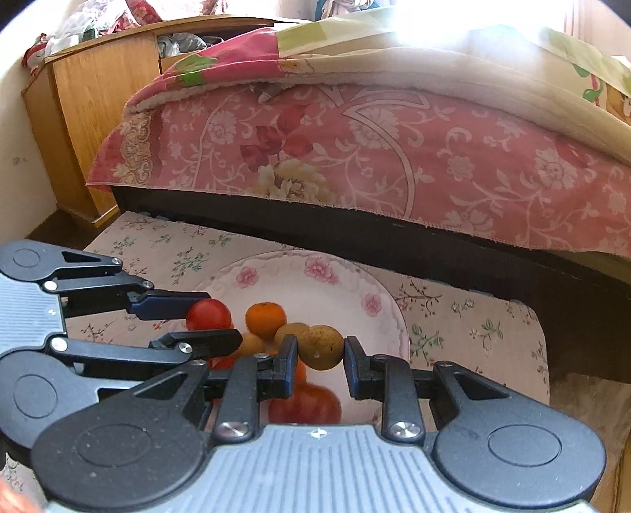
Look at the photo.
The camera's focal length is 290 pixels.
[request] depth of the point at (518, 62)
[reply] 15.7 cm
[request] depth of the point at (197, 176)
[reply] 31.6 cm
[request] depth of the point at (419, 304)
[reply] 25.0 cm
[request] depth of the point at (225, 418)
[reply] 5.7 cm
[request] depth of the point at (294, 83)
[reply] 22.8 cm
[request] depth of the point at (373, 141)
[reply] 23.0 cm
